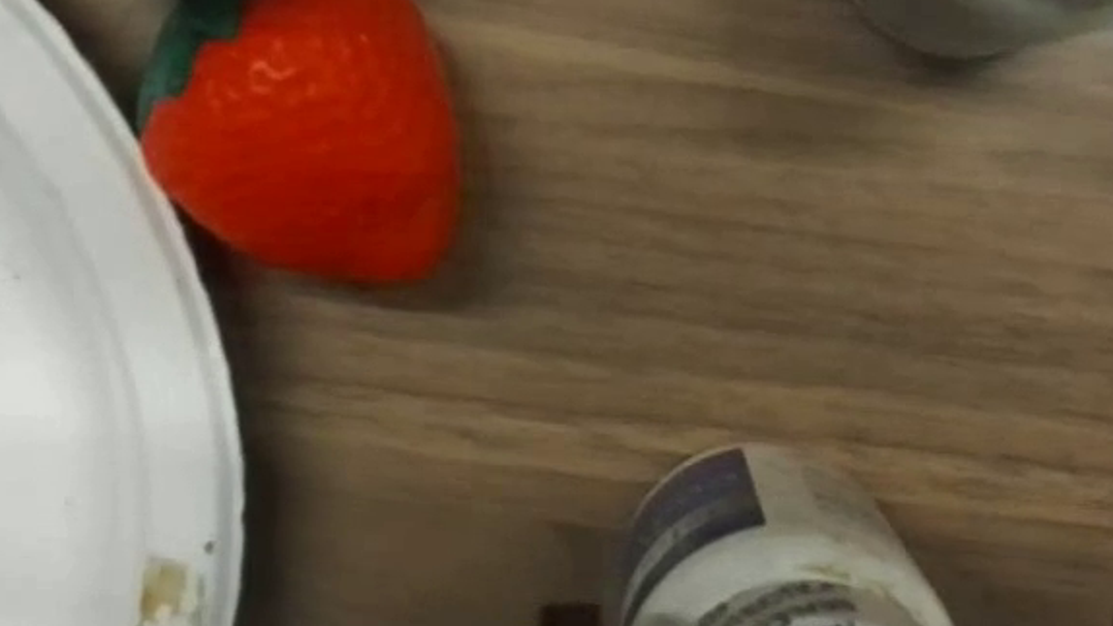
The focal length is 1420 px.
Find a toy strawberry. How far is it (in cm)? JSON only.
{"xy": [297, 119], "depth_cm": 19.1}
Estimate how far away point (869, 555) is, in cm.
18.3
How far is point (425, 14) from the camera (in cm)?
22.7
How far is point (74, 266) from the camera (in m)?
0.23
